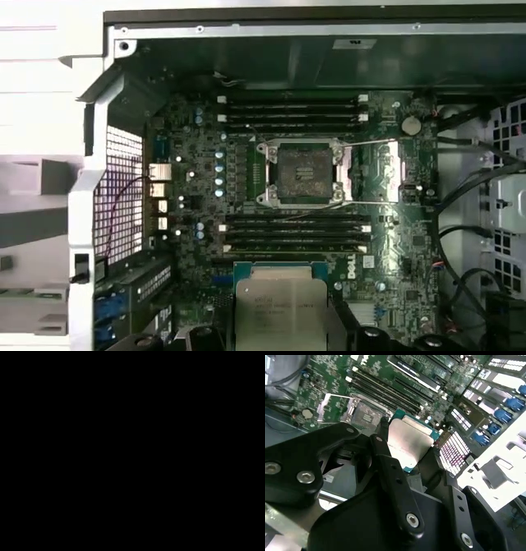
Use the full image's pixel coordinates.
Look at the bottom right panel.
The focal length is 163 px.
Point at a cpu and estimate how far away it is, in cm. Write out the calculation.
Position in the image: (409, 441)
Endpoints: (388, 430), (425, 453)
Size in pixels = sqrt((425 - 388)^2 + (453 - 430)^2) = 44 px
True size: about 4.0 cm
Distance = focal length * true size / size in pixels = 163 * 4.0 / 44 = 14.8 cm
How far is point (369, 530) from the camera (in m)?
0.06
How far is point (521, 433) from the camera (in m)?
0.39
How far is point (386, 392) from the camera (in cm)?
31.7
